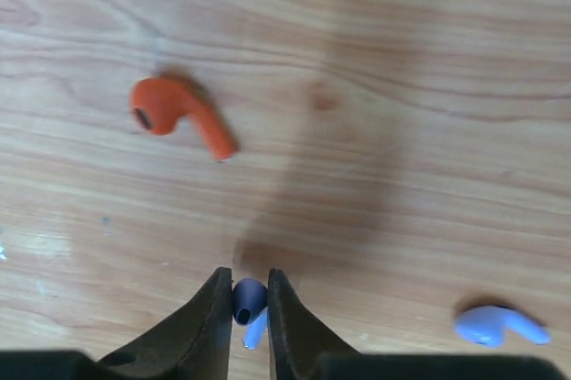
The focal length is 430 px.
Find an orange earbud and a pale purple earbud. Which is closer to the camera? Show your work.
Orange earbud: pixel (160, 100), depth ≈ 11.3 cm
Pale purple earbud: pixel (481, 325), depth ≈ 14.7 cm
Depths: 11.3 < 14.7
Answer: orange earbud
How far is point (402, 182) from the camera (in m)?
0.13
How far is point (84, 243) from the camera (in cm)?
16.1
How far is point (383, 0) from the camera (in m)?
0.10
